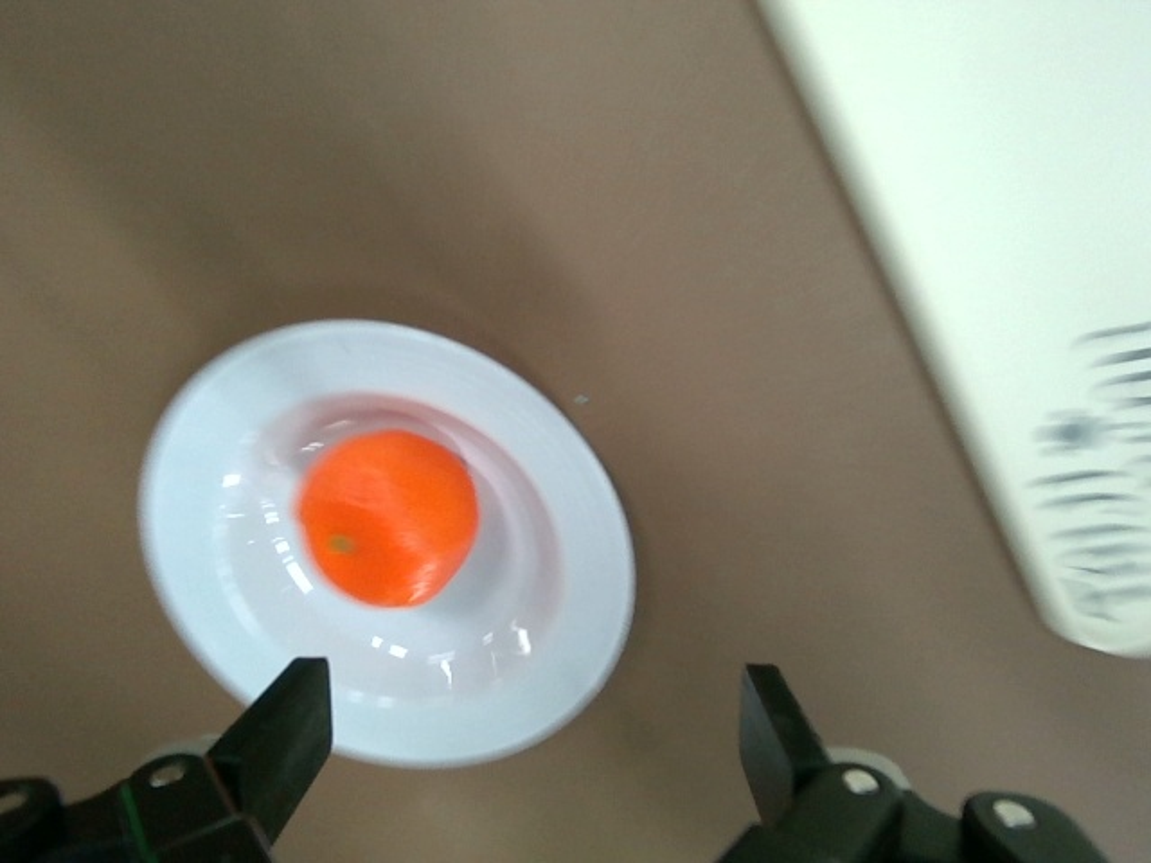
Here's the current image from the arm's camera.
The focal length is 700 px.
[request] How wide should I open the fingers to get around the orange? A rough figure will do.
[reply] 65 mm
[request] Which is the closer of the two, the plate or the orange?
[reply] The orange
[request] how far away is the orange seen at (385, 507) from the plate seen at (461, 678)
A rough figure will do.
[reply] 114 mm
